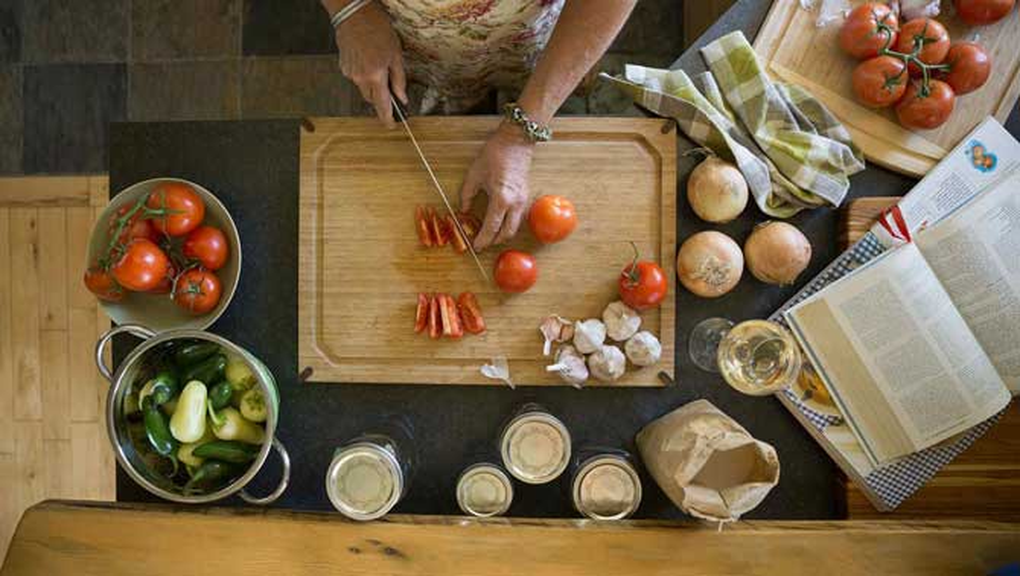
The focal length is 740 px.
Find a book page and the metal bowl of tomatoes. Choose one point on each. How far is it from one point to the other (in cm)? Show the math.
Book page: at (898, 355), depth ≈ 90.0 cm
Metal bowl of tomatoes: at (165, 256), depth ≈ 88.7 cm
Offset across the image ≈ 89.7 cm
Depth offset = 90.0 - 88.7 = 1.3 cm
Total distance = √(offset across the image² + depth offset²) = √(89.7² + 1.3²) = 89.7 cm
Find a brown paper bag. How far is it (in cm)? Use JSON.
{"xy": [708, 462], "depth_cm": 78.9}
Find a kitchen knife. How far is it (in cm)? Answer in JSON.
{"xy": [439, 189], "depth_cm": 91.7}
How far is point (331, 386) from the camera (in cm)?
94.5
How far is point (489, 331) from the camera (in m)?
0.917
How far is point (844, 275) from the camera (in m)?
0.915
